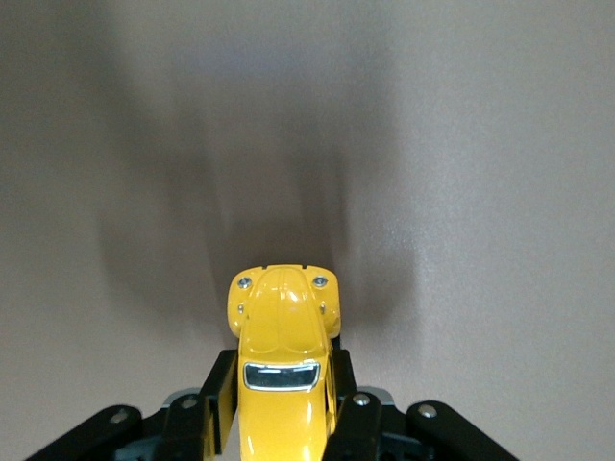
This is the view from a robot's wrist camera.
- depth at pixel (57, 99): 16.0 cm
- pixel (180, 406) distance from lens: 11.4 cm
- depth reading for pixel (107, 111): 16.0 cm
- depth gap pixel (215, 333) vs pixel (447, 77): 2.5 cm
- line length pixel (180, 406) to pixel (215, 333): 6.0 cm
